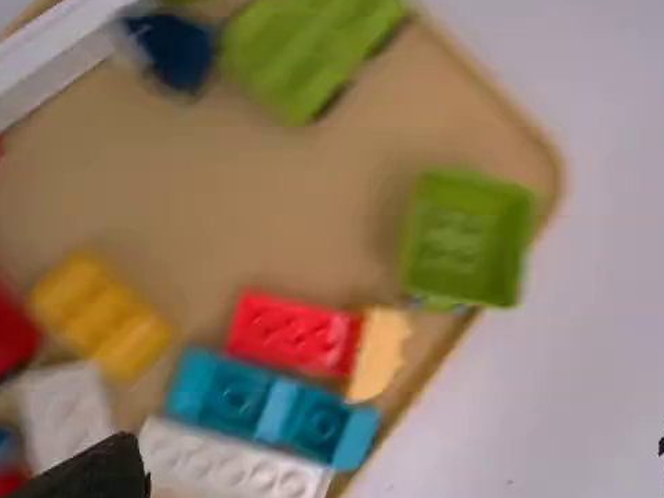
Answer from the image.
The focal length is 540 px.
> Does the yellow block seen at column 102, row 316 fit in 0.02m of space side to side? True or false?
False.
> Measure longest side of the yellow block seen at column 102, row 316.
Approximately 0.062m.
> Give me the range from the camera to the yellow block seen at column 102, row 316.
Approximately 0.249m.
